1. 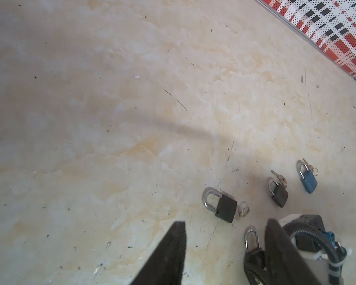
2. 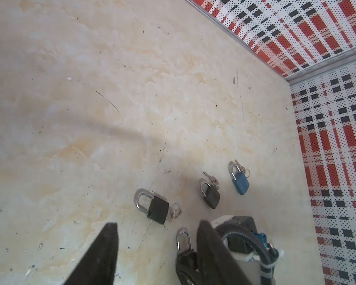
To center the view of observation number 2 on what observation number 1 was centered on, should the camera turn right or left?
left
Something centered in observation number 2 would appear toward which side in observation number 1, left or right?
right
